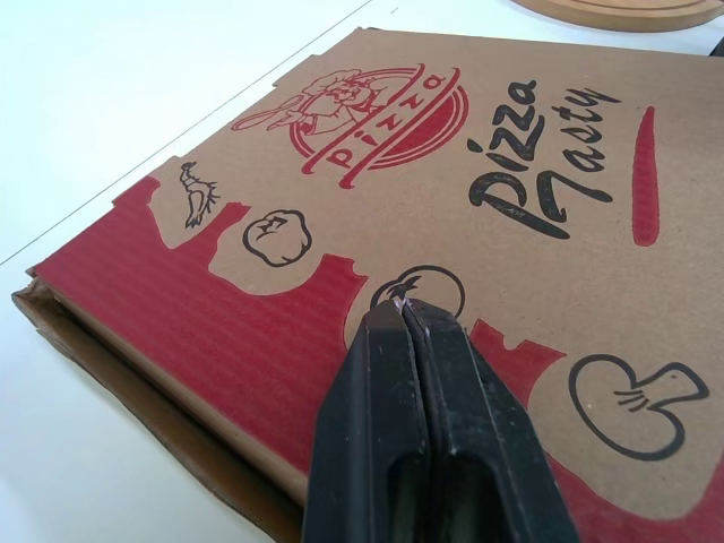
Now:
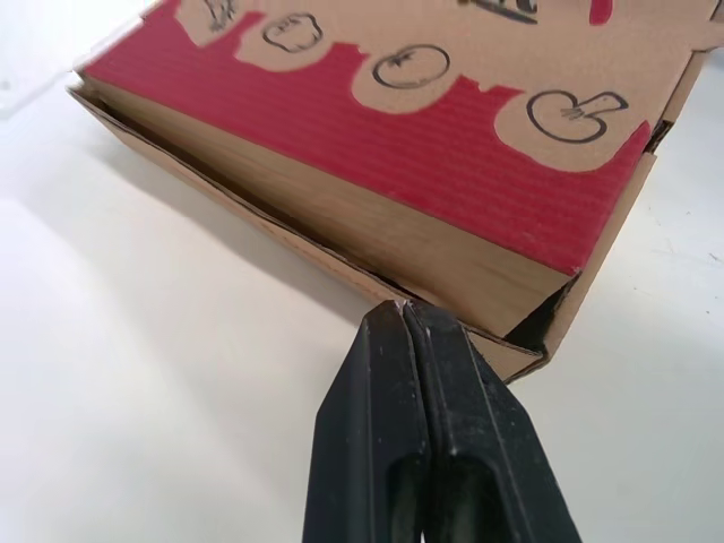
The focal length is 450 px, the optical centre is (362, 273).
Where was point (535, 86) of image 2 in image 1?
[577, 346]
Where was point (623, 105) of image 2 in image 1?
[702, 392]
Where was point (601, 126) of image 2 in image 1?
[676, 428]
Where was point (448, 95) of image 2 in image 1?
hidden
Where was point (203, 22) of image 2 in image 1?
[178, 213]
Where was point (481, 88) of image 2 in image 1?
[506, 345]
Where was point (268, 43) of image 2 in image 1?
[248, 250]
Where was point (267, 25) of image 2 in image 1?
[249, 223]
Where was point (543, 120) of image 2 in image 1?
[593, 409]
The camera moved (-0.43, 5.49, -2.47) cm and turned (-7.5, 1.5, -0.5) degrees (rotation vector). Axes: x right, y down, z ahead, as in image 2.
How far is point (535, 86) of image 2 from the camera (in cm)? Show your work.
In image 1: (577, 346)
Lens distortion: small
Without the rotation = (577, 346) rotated by (7.5, -1.5, 0.5) degrees = (560, 288)
Disparity in y = 288 - 86 = 202 px
Pixels from centre = 288 - 273 = 15 px
Depth = (focal length * move down - pixels from centre * move ahead) / disparity = (450 * 5.49 - 15 * (-2.47)) / 202 = (2470.5 - (-37.05)) / 202 = 2507.55 / 202 = 12.4 cm
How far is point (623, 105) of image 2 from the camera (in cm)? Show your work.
In image 1: (702, 392)
Lens distortion: small
Without the rotation = (702, 392) rotated by (7.5, -1.5, 0.5) degrees = (675, 332)
Disparity in y = 332 - 105 = 227 px
Pixels from centre = 332 - 273 = 59 px
Depth = (focal length * move down - pixels from centre * move ahead) / disparity = (450 * 5.49 - 59 * (-2.47)) / 227 = (2470.5 - (-145.73)) / 227 = 2616.23 / 227 = 11.5 cm
